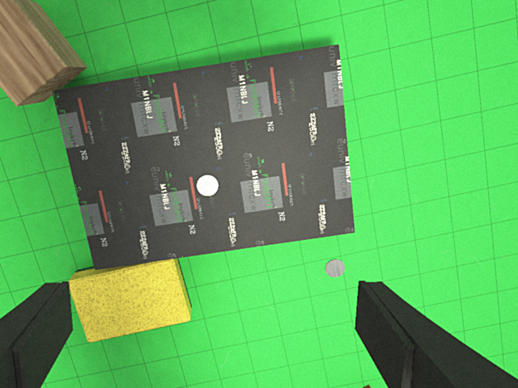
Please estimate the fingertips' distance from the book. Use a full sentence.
The book sits 27.5 centimetres from the gripper's fingertips.
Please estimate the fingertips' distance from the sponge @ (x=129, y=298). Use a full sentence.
The sponge @ (x=129, y=298) sits 32.3 centimetres from the gripper's fingertips.
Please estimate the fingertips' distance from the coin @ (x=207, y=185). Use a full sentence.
The coin @ (x=207, y=185) sits 27.5 centimetres from the gripper's fingertips.
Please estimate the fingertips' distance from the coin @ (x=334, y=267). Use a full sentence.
The coin @ (x=334, y=267) sits 34.7 centimetres from the gripper's fingertips.
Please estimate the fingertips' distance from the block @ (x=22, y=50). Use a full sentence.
The block @ (x=22, y=50) sits 29.7 centimetres from the gripper's fingertips.
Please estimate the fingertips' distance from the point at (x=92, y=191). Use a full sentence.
The point at (x=92, y=191) sits 29.8 centimetres from the gripper's fingertips.
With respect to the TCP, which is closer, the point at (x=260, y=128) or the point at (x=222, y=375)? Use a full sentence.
If you compare the point at (x=260, y=128) and the point at (x=222, y=375), the one nearest the gripper jaws is the point at (x=260, y=128).
